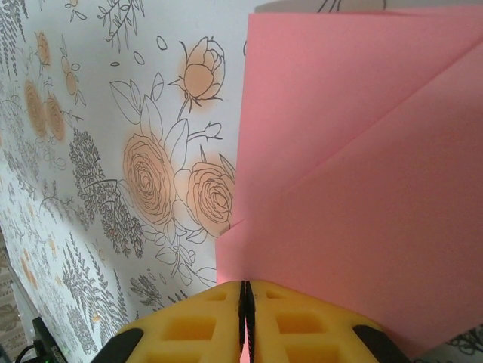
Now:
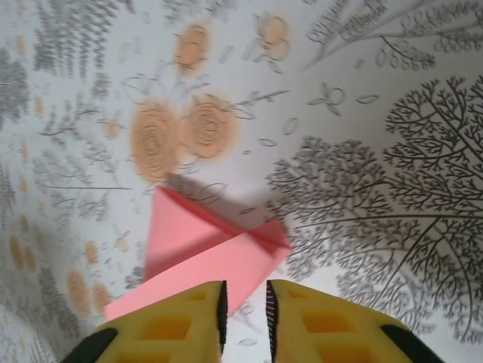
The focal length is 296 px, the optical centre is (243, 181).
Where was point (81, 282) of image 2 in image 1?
[157, 155]
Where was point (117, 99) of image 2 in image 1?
out of view
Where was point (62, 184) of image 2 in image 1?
out of view
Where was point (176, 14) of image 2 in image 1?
out of view
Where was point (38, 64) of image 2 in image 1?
out of view
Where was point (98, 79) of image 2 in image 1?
out of view
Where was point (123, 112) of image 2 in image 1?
out of view
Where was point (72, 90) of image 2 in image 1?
out of view
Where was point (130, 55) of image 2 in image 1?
out of view
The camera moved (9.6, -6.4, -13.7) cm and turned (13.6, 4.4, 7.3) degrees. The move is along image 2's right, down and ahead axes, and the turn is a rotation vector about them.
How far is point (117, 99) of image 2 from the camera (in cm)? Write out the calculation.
Match in image 1: out of view, so can't triangulate
Depth by eye ≈ 18.1 cm
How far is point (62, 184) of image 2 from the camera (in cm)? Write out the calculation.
Match in image 1: out of view, so can't triangulate
Depth by eye ≈ 24.3 cm
